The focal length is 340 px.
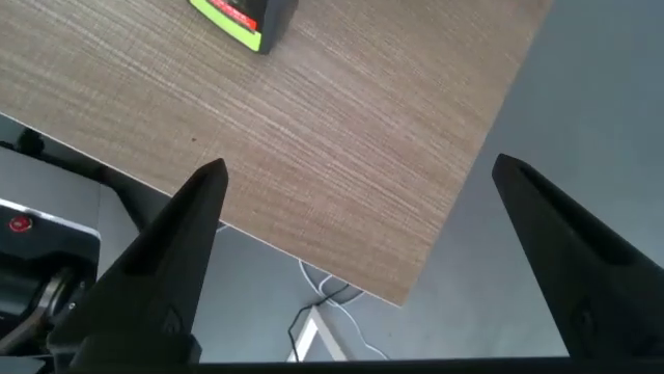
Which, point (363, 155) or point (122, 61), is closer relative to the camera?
point (122, 61)

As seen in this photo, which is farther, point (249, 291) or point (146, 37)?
point (249, 291)

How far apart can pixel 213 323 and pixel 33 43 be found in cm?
87.2

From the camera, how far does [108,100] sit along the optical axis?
0.706ft

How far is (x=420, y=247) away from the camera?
0.29 metres

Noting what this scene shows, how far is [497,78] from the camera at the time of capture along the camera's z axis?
0.31 meters

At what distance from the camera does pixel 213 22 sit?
22.6 centimetres

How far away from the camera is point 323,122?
0.850ft

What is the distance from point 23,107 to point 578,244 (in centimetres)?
28.0

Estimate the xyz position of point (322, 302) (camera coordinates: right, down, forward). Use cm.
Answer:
(-2.4, 33.8, 97.7)

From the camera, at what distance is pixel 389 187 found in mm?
281

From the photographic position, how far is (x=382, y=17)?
0.885 ft

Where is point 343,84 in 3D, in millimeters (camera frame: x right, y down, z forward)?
(11, -79, 263)

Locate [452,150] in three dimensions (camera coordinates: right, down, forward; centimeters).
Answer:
(10.8, -3.1, 29.8)

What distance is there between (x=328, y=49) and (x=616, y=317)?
238 millimetres

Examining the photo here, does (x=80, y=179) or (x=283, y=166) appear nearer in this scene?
(x=283, y=166)

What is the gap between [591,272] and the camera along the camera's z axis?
7.5cm

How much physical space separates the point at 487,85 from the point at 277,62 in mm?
190

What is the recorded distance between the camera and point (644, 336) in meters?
0.06

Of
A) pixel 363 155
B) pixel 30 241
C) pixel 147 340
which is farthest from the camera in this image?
pixel 30 241

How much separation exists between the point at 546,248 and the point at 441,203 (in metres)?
0.21

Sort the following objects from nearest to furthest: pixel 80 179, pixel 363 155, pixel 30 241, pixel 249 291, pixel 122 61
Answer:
pixel 122 61, pixel 363 155, pixel 30 241, pixel 80 179, pixel 249 291

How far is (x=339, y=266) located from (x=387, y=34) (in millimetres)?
190
